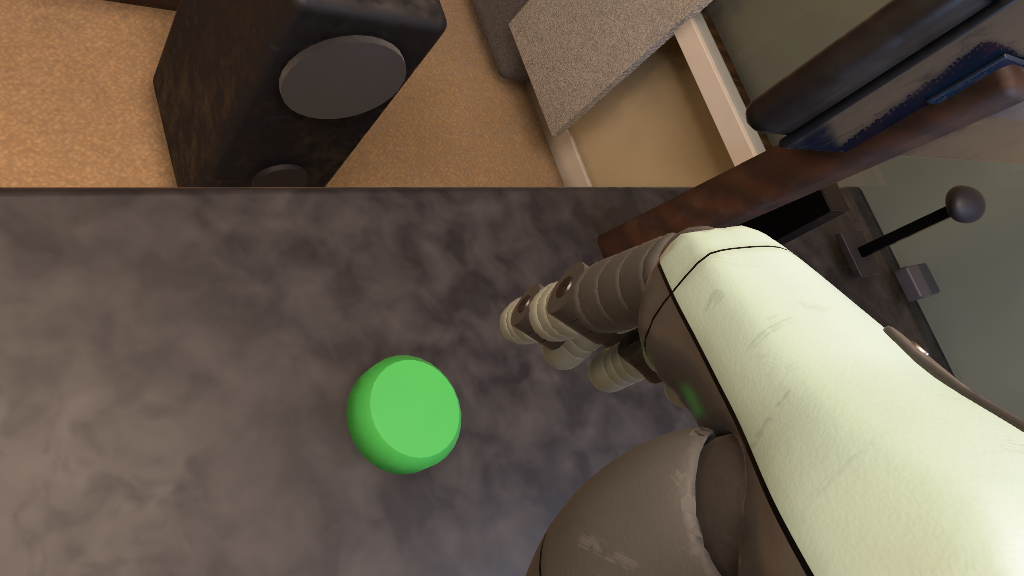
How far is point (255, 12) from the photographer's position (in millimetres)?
1027

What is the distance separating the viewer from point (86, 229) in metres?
0.53

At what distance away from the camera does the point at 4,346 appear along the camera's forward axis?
0.47 m

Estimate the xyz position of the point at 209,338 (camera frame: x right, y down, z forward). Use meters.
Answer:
(-0.232, 0.039, 0.550)

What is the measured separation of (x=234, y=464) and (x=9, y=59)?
119.6 cm

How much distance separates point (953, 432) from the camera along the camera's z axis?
0.254 feet

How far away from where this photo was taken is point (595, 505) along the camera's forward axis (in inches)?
4.01

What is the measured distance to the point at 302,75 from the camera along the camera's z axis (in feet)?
3.47

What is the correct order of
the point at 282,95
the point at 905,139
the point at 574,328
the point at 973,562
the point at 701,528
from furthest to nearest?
the point at 282,95 > the point at 905,139 > the point at 574,328 > the point at 701,528 > the point at 973,562

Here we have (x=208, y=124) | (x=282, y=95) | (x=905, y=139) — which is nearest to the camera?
(x=905, y=139)

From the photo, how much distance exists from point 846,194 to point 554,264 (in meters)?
0.81

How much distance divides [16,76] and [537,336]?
4.864ft

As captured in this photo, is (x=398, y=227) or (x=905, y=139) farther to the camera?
(x=398, y=227)

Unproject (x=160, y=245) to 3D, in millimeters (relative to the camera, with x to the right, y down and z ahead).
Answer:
(-273, -33, 557)

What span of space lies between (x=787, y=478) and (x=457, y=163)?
6.009ft

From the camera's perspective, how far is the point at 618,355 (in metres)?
0.22

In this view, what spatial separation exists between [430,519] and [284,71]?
2.393 feet

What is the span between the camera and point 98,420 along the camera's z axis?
1.590 ft

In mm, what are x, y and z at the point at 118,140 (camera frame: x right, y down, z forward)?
(-751, -281, 1368)

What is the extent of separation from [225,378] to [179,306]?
6.5 centimetres

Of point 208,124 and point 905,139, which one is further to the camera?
point 208,124

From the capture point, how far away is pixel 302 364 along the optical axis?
58.5 cm
